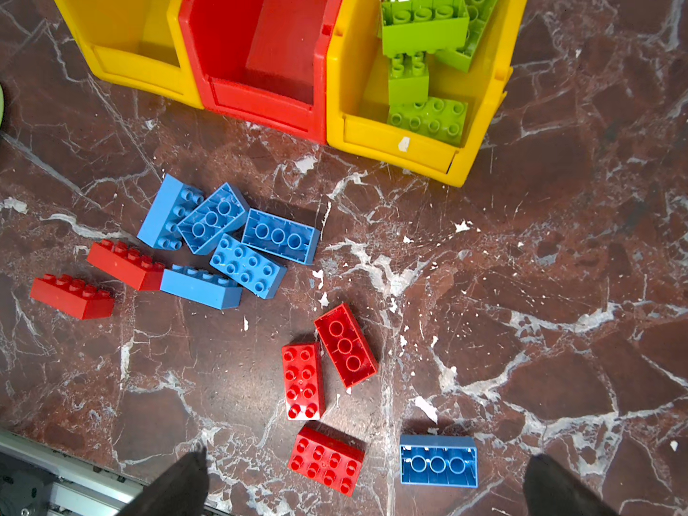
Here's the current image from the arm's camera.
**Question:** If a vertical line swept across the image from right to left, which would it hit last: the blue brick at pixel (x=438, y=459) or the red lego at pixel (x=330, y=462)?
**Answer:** the red lego

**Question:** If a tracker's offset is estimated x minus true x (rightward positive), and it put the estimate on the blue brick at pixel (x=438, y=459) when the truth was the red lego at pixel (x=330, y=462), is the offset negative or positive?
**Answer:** positive

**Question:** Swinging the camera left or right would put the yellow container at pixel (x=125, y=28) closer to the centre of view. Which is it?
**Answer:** left

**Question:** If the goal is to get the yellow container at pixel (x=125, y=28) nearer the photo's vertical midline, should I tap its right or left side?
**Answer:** left

